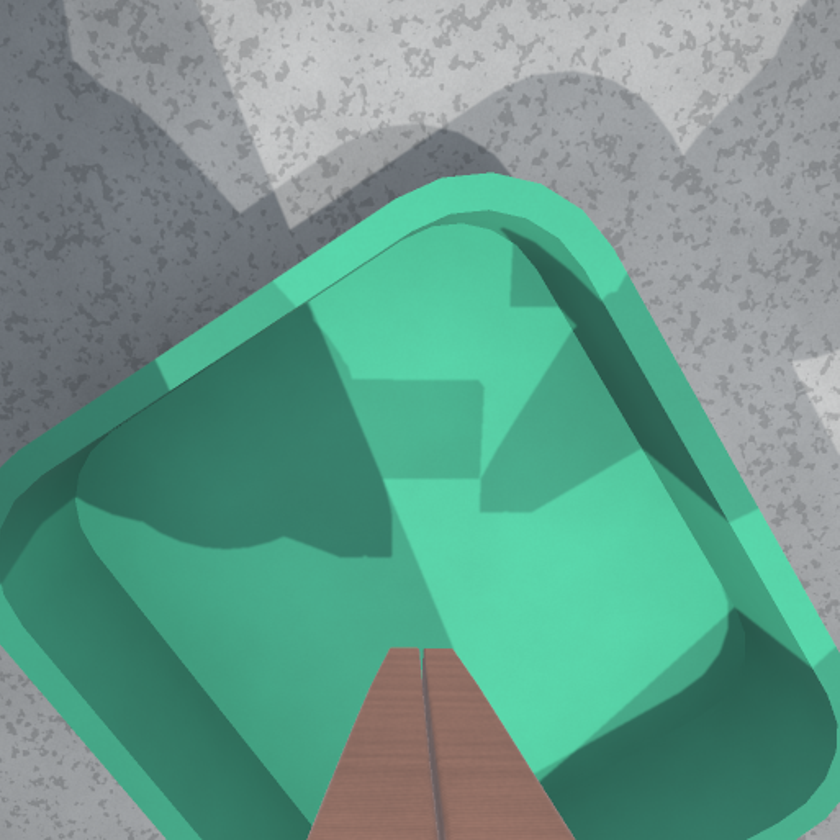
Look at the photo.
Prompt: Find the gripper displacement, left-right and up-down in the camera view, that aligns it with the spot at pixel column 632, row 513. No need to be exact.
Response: 7 cm right, 2 cm up.

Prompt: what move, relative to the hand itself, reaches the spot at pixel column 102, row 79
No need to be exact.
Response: 9 cm left, 15 cm up, 4 cm forward.

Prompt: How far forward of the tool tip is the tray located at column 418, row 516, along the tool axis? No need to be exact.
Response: About 4 cm.

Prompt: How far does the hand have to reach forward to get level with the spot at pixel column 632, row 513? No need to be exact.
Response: About 4 cm.

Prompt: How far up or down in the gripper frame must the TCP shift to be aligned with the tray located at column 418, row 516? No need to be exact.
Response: 2 cm up.

